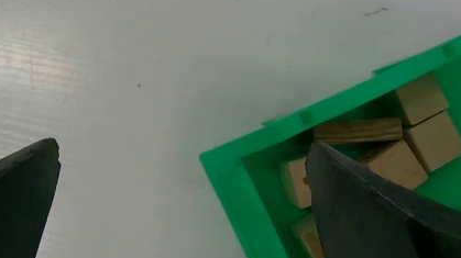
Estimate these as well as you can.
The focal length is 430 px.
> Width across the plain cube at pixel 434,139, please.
Approximately 0.032 metres.
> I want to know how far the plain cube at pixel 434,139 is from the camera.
Somewhere near 0.275 metres.
